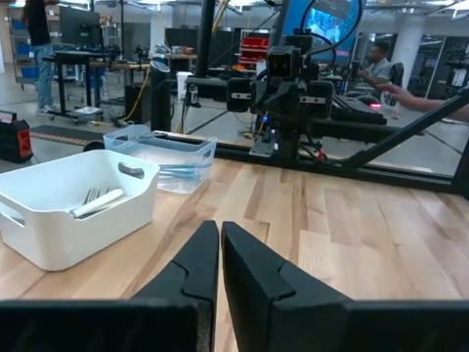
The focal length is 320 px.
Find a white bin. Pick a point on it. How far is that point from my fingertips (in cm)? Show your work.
Where the fingertips would meet: at (220, 234), depth ≈ 11.0 cm
White bin: at (35, 192), depth ≈ 43.8 cm
Ahead = object depth - fingertip depth = 43.8 - 11.0 = 32.8 cm
Right of the fingertips ≈ -22.6 cm
Down from the fingertips ≈ -0.1 cm
Distance = √(ahead² + right² + down²) = √(32.8² + (-22.6)² + (-0.1)²) = 39.8 cm
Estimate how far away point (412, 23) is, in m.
3.575
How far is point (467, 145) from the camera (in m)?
0.611
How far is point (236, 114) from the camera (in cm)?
459.0
